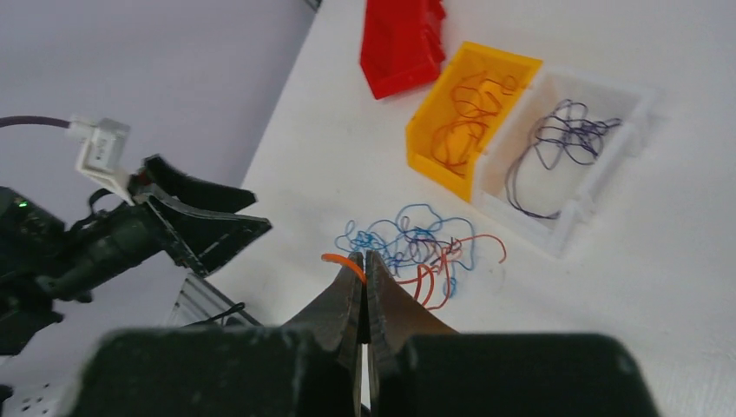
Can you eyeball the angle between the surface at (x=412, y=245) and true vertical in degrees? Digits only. 89
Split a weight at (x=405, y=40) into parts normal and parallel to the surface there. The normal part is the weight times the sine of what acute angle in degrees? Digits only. 89
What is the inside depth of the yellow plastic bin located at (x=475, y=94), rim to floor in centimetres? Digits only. 7.6
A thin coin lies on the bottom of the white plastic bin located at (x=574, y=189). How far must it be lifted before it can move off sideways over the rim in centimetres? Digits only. 7.6
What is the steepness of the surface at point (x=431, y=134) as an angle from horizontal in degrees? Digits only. 85
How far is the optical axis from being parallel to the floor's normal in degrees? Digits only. 40
